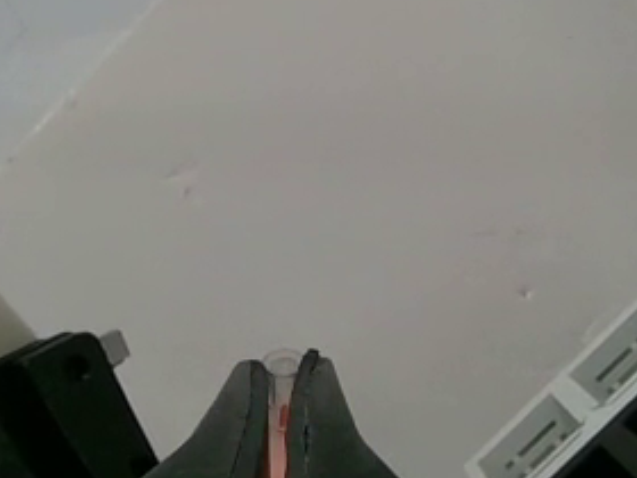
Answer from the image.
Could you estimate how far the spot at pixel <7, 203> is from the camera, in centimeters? 74.2
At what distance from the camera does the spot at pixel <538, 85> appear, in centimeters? 72.4
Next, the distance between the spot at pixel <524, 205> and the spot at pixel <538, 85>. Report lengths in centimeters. 9.7
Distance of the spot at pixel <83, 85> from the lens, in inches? 28.8
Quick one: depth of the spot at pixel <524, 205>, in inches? 28.9
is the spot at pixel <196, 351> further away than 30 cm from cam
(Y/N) Y
